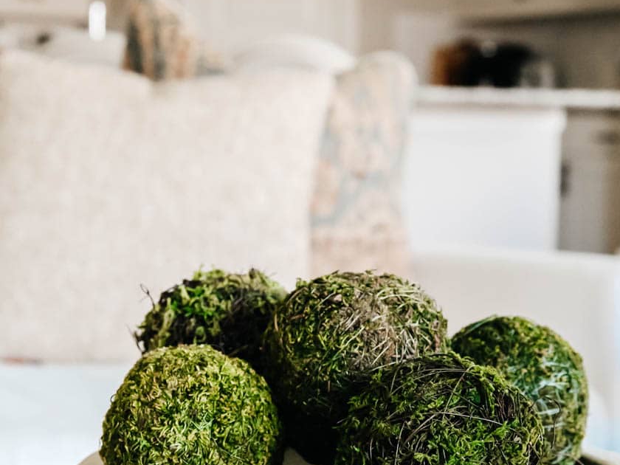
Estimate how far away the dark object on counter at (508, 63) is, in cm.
621.5
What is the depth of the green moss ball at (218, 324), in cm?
69.5
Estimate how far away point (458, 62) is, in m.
6.328
